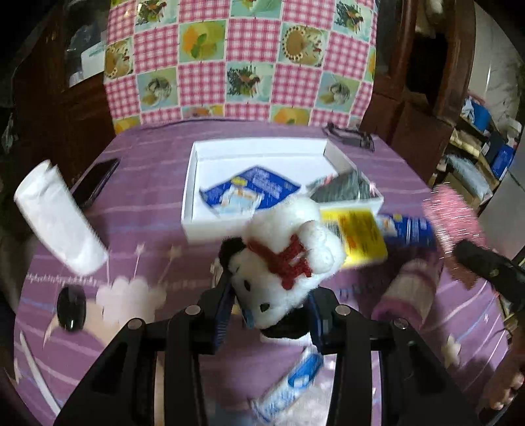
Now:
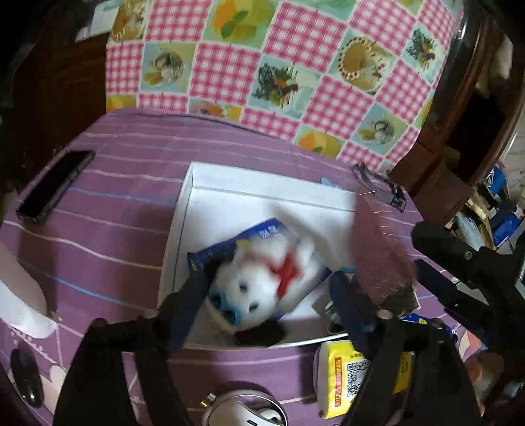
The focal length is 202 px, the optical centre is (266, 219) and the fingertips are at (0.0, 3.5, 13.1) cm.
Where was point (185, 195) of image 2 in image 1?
[193, 163]
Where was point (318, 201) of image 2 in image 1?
[293, 150]
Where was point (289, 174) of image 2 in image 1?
[267, 136]
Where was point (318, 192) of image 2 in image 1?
[292, 144]
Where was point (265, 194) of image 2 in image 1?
[251, 153]
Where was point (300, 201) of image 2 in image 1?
[279, 153]
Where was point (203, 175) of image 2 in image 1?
[203, 149]
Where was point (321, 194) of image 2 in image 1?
[294, 145]
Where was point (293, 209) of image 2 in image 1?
[275, 159]
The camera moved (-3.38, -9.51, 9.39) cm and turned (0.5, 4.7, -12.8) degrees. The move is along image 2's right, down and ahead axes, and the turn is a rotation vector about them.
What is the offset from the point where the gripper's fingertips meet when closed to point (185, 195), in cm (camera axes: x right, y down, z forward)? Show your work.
In image 1: (193, 163)
Lens distortion: too large to triangulate
Depth by eye ≈ 20.6 cm
Right of the camera ≈ -8.8 cm
Down from the camera ≈ -2.7 cm
From the fingertips = (right, down, depth) − fingertips = (-8.8, -2.7, 20.6) − (0.0, 3.5, 13.1) = (-8.8, -6.2, 7.5) cm
Would closing now pinch that exact spot? no
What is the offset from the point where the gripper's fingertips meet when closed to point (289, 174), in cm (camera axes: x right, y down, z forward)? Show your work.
In image 1: (267, 136)
Lens distortion: too large to triangulate
Depth by eye ≈ 34.0 cm
Right of the camera ≈ 4.0 cm
Down from the camera ≈ -7.8 cm
From the fingertips = (right, down, depth) − fingertips = (4.0, -7.8, 34.0) − (0.0, 3.5, 13.1) = (4.0, -11.3, 20.9) cm
Would closing now pinch that exact spot? no
